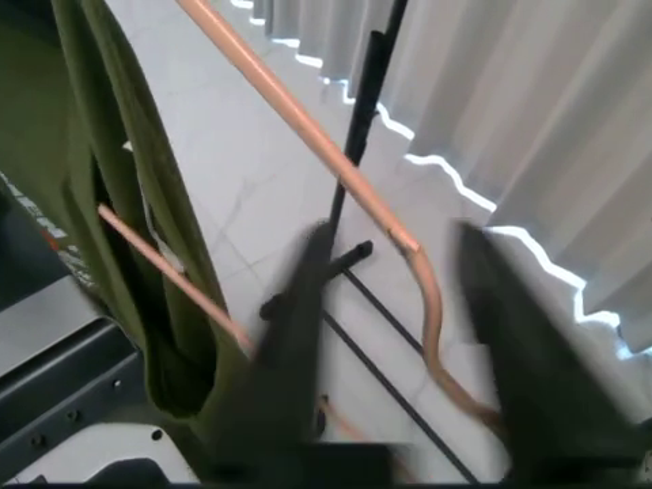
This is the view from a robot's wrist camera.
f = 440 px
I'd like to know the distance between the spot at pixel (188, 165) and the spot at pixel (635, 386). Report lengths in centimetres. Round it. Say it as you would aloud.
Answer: one hundred fifty-five centimetres
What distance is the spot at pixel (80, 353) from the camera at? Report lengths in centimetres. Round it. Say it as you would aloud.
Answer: thirty-five centimetres
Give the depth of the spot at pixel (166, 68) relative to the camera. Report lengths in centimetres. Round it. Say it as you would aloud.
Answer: one hundred seventy-seven centimetres
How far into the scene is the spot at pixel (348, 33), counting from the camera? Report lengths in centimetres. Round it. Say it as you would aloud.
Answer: one hundred sixty-six centimetres
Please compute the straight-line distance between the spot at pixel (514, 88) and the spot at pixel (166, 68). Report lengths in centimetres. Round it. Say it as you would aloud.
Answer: one hundred thirty-one centimetres
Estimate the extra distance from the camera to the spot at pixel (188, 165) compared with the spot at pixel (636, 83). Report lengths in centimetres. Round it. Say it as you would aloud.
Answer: forty-nine centimetres
